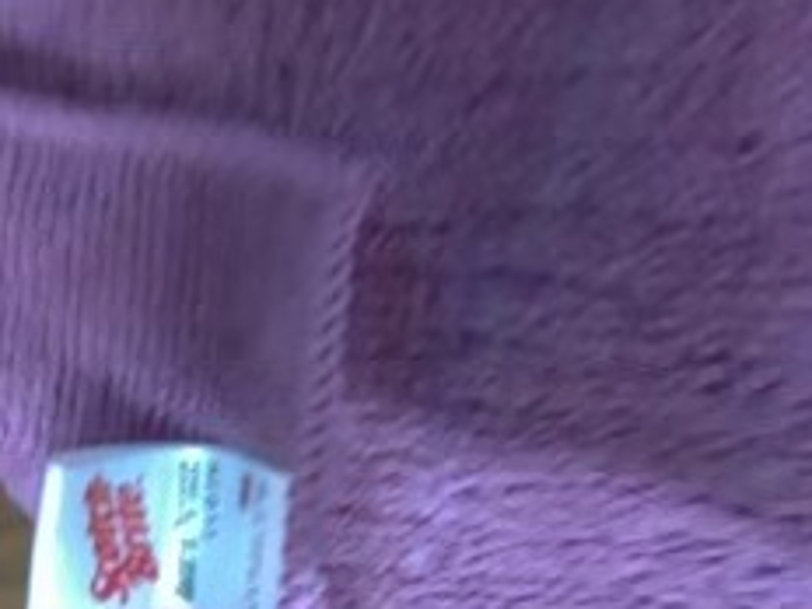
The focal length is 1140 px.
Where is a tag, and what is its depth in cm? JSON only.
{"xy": [159, 512], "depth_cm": 13.2}
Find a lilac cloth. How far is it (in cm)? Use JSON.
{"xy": [687, 124], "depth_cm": 12.6}
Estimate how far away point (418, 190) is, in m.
0.134
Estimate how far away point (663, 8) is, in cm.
12.5
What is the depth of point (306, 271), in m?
0.132
